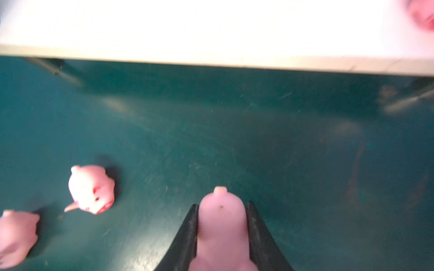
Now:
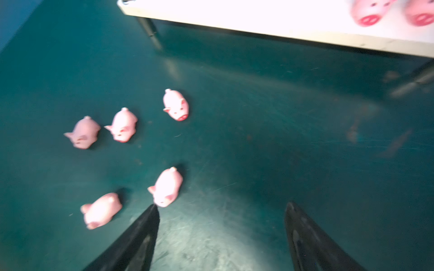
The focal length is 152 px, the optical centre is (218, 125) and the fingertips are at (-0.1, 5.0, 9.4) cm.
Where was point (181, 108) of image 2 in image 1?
[96, 199]
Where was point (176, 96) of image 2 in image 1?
[87, 180]
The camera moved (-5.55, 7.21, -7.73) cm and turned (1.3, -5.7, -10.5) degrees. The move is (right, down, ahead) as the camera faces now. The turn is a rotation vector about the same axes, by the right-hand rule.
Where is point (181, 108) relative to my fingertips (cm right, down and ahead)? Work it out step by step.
In image 1: (96, 199)
Lens distortion: small
Corrected for the turn = (96, 199) rotated by (-1.3, 5.7, 10.5) degrees = (107, 177)
Parallax in x = 107 - 181 = -74 px
Pixels from centre = 107 - 218 = -111 px
Depth = (focal length × move right - pixels from centre × move ahead) / parallax = (152 × (-5.55) - (-111) × (-7.73)) / (-74) = (-843.6 - 858.03) / (-74) = -1701.63 / (-74) = 23.0 cm
Right of the camera ≈ -5.6 cm
Down from the camera ≈ -2.3 cm
From the fingertips = (right, down, depth) - fingertips = (-5.6, -2.3, 23.0) - (-0.1, 5.0, 9.4) = (-5.5, -7.3, 13.6) cm
Between the fingers? no
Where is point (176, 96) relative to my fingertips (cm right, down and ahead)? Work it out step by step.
In image 1: (87, 180)
Lens distortion: small
Corrected for the turn = (87, 180) rotated by (-1.3, 5.7, 10.5) degrees = (103, 158)
Parallax in x = 103 - 176 = -73 px
Pixels from centre = 103 - 218 = -115 px
Depth = (focal length × move right - pixels from centre × move ahead) / parallax = (152 × (-5.55) - (-115) × (-7.73)) / (-73) = (-843.6 - 888.95) / (-73) = -1732.55 / (-73) = 23.7 cm
Right of the camera ≈ -6.5 cm
Down from the camera ≈ -4.1 cm
From the fingertips = (right, down, depth) - fingertips = (-6.5, -4.1, 23.7) - (-0.1, 5.0, 9.4) = (-6.4, -9.1, 14.3) cm
Between the fingers? no
